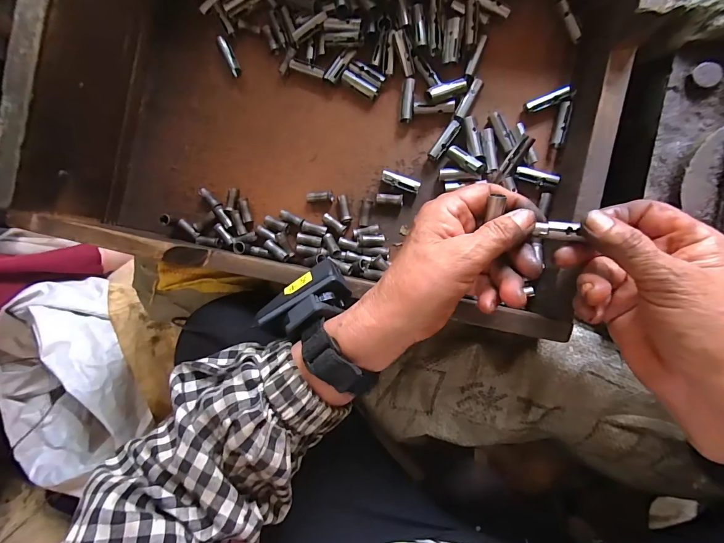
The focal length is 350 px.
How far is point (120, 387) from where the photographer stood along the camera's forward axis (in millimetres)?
515

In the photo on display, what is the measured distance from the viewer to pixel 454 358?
32.7 centimetres

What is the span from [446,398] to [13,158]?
410 millimetres

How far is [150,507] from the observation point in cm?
22.8

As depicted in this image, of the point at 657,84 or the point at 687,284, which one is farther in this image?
the point at 657,84

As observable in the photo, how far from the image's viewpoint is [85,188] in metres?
0.344

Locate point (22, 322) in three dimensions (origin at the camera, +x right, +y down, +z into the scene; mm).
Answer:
(-578, 87, 604)

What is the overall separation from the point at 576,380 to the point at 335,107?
12.94 inches

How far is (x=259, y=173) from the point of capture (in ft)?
1.209

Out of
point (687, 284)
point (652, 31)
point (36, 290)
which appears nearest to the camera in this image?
point (687, 284)

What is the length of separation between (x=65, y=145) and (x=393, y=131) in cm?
29.6

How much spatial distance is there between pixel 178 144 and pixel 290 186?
132 millimetres

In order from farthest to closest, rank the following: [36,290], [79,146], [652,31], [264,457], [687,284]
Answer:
1. [36,290]
2. [79,146]
3. [652,31]
4. [264,457]
5. [687,284]

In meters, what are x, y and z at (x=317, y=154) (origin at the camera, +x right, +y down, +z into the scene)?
(-0.045, -0.117, 0.355)

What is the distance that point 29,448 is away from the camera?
642 mm

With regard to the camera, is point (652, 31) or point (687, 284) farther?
point (652, 31)

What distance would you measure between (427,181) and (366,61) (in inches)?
4.92

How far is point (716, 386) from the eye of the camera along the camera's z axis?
0.183 m

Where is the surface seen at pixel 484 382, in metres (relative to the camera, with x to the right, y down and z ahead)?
(0.112, 0.101, 0.325)

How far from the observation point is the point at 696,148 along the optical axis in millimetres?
262

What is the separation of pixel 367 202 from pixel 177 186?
0.673 ft

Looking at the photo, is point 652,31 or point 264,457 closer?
point 264,457

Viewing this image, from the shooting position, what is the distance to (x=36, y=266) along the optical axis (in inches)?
22.92
